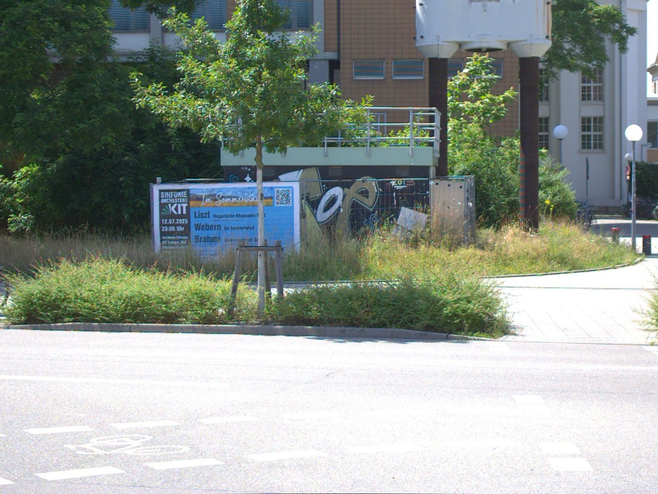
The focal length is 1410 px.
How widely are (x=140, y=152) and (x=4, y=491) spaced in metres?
32.4

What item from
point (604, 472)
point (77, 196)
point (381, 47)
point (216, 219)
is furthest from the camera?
point (381, 47)

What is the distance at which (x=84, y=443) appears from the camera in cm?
1021

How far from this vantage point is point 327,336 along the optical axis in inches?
786

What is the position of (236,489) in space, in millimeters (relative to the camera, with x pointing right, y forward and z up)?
(-551, 8407, -1434)

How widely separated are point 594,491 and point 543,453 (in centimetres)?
146

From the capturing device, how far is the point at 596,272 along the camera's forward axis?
97.0 feet

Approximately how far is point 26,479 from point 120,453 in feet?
3.27

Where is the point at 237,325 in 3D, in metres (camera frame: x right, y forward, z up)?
(-1.33, 20.43, -1.14)

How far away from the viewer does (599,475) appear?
8.91 m

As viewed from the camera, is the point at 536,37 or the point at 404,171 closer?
the point at 404,171

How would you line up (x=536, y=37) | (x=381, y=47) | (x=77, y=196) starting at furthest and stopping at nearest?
(x=381, y=47)
(x=77, y=196)
(x=536, y=37)

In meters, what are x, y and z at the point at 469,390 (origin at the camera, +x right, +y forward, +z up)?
(1.38, 13.82, -1.39)

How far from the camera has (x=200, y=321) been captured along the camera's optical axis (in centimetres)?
2082

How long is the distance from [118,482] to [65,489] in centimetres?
39

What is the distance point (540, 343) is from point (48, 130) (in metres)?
16.9

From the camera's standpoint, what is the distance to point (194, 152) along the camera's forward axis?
3926 centimetres

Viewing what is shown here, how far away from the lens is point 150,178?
38.8 meters

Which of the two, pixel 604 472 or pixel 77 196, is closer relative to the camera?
pixel 604 472

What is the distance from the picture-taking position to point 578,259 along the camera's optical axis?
98.5ft

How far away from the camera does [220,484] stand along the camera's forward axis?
861 cm

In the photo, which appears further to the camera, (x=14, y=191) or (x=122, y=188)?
(x=14, y=191)

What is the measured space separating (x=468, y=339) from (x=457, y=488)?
1092cm
